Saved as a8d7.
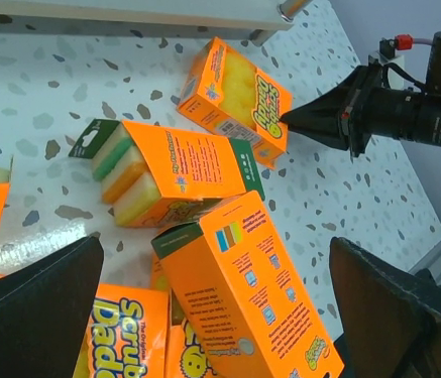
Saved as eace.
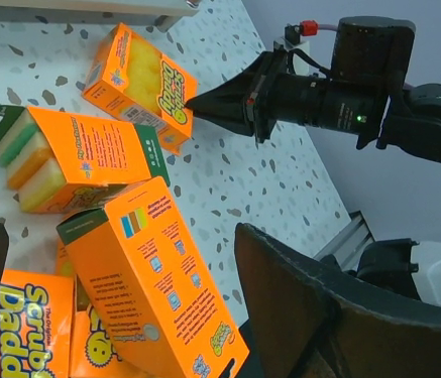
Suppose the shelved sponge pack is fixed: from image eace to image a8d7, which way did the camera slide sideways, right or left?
left

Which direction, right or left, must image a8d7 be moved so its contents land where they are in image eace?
left

